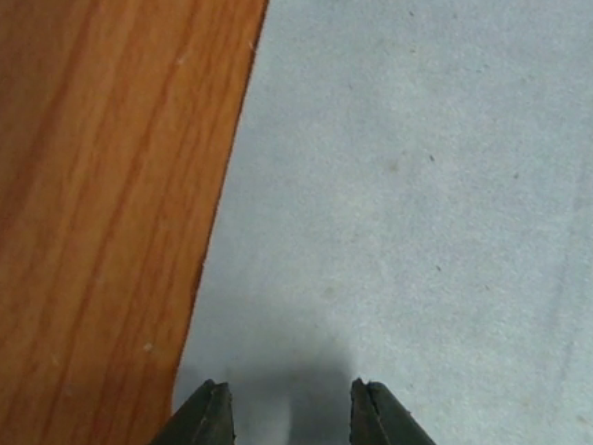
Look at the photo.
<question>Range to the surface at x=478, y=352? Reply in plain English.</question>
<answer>The distance from the camera to the surface at x=478, y=352 is 10.4cm.</answer>
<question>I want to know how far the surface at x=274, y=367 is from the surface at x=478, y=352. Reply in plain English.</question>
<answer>The surface at x=274, y=367 and the surface at x=478, y=352 are 3.9cm apart.</answer>
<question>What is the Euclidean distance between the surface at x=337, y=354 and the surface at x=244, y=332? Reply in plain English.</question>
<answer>The distance from the surface at x=337, y=354 to the surface at x=244, y=332 is 1.8cm.</answer>
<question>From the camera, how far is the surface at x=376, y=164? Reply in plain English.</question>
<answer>The surface at x=376, y=164 has a depth from the camera of 10.2cm.</answer>
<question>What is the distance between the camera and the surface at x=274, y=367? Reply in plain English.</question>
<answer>Measured from the camera, the surface at x=274, y=367 is 10.0cm away.</answer>
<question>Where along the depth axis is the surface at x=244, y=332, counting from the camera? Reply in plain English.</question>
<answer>Relative to the camera, the surface at x=244, y=332 sits at a depth of 9.9cm.</answer>
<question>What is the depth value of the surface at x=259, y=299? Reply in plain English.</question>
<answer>The surface at x=259, y=299 is at a depth of 10.0cm.</answer>
